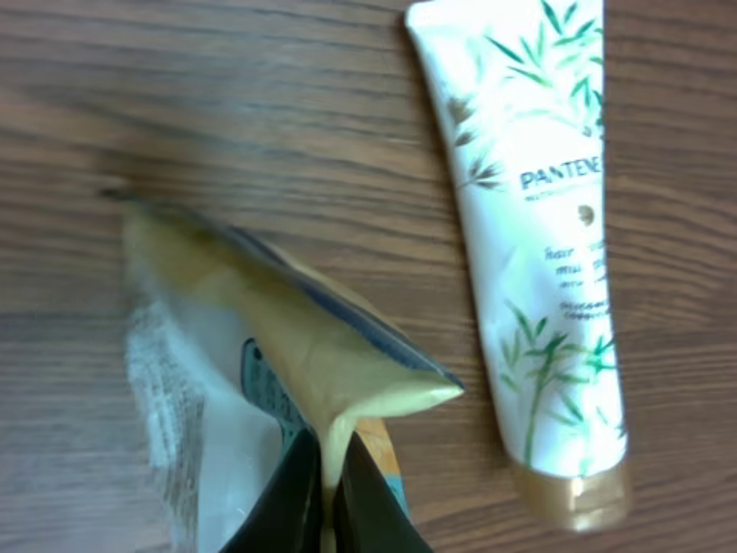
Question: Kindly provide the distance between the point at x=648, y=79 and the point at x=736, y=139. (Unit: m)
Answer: Looks like 0.07 m.

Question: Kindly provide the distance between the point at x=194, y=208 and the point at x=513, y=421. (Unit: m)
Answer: Looks like 0.16 m.

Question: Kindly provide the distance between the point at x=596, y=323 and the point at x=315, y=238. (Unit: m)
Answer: Looks like 0.11 m.

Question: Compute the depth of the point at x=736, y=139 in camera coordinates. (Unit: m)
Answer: Somewhere near 0.26 m.

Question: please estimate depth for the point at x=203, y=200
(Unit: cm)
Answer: 17 cm, roughly.

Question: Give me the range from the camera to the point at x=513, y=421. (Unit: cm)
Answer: The camera is 22 cm from the point at x=513, y=421.

